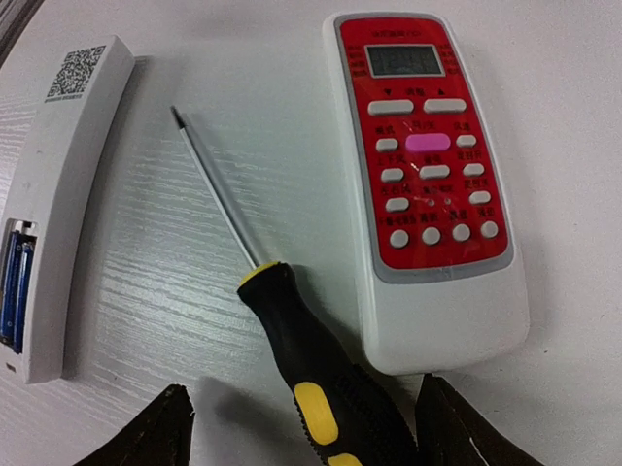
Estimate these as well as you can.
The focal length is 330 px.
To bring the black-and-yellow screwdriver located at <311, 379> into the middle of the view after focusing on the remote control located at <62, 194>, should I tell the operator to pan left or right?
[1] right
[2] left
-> [1]
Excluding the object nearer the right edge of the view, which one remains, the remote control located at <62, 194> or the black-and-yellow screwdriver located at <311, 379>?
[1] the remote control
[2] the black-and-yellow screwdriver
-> [1]
